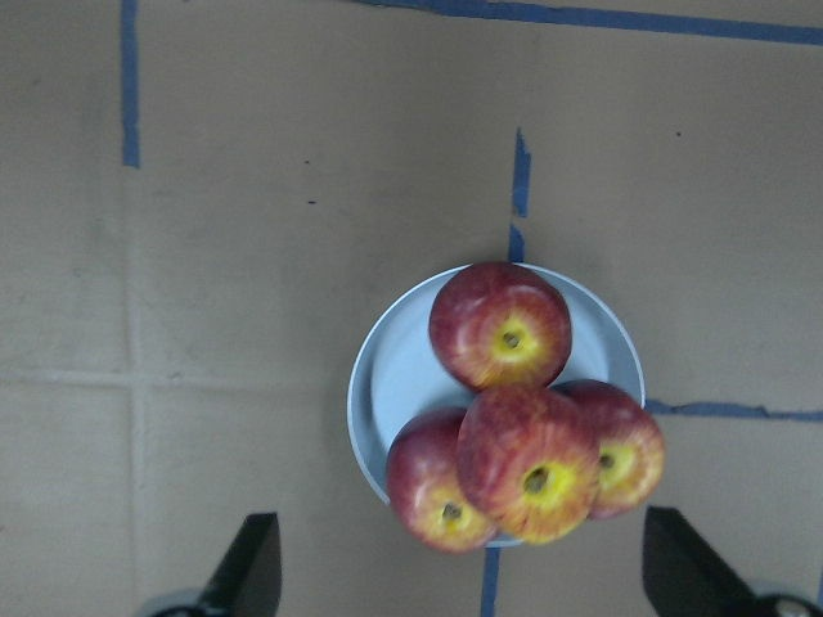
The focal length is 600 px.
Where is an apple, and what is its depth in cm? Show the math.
Pixel: (498, 320)
Opposite edges: (428, 330), (569, 319)
Apparent span = √((569 − 428)² + (330 − 319)²) = 141 px
Real span ≈ 7.4 cm
Depth = focal length × real span / apparent span = 600 × 7.4 / 141 = 31.5 cm
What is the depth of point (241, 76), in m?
0.351
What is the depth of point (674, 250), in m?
0.373
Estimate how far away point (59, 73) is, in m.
0.348
